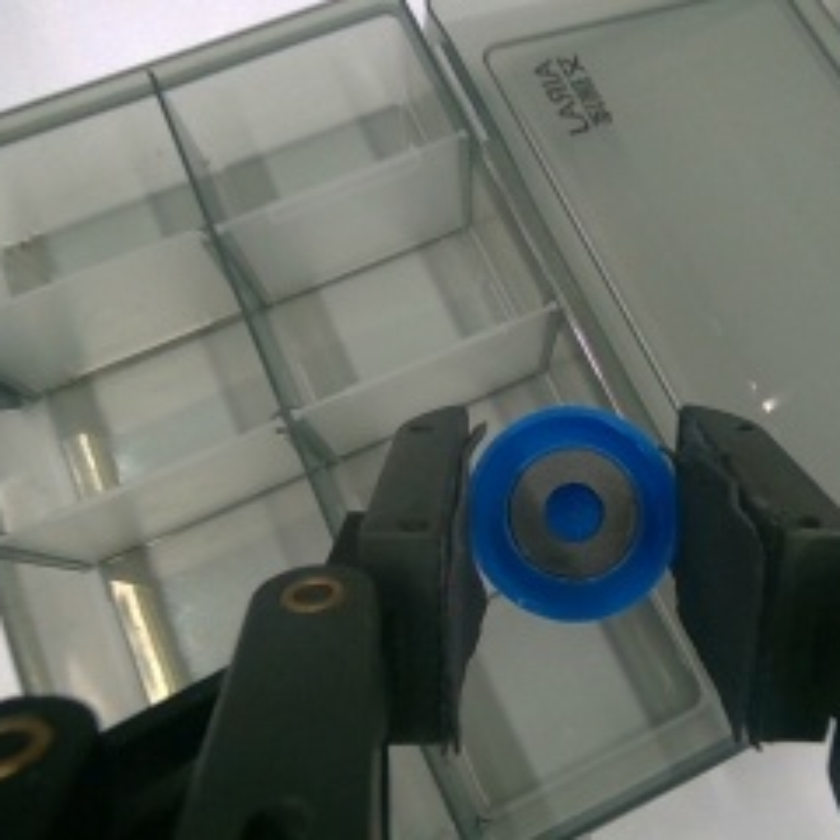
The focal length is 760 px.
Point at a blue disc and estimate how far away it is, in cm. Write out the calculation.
Position in the image: (572, 512)
Edges: (572, 407), (572, 621)
Span in pixels = 621 - 407 = 214 px
Physical span ≈ 2.6 cm
Distance from the camera = focal length · physical span / span in pixels = 760 · 2.6 / 214 = 9.2 cm
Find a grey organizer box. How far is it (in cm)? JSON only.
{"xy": [638, 208], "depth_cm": 21.7}
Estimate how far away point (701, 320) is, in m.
0.209
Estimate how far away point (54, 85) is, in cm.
22.7
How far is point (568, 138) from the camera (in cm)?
21.9
